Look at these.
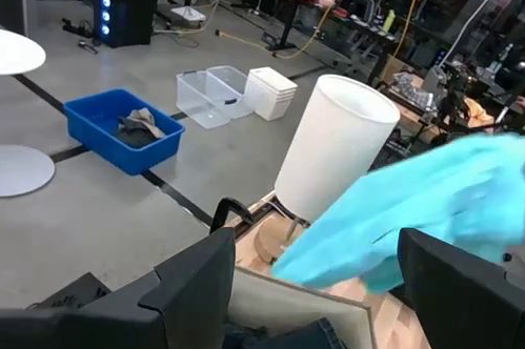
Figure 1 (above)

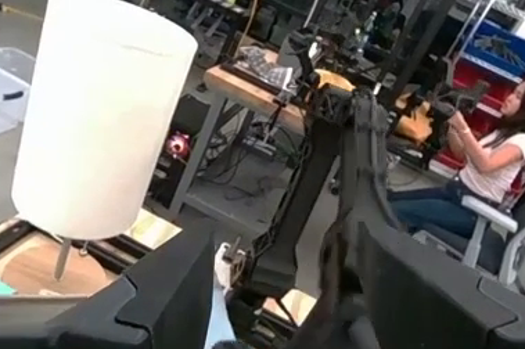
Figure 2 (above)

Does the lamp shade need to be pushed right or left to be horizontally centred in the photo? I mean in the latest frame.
right
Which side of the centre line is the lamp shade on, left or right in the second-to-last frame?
right
